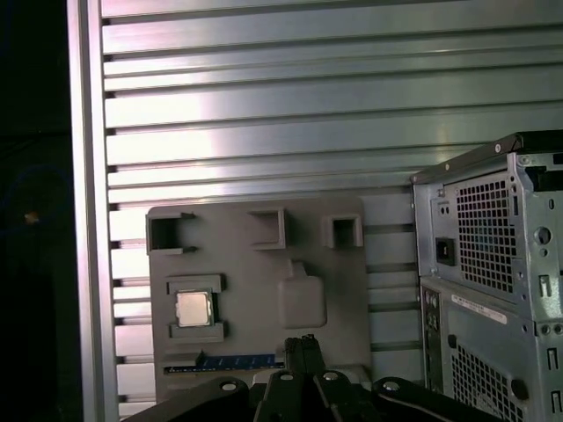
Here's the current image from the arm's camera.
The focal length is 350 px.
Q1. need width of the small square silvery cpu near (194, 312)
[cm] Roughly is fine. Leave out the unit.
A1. 3

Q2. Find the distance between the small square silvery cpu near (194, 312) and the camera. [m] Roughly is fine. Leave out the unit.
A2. 0.34

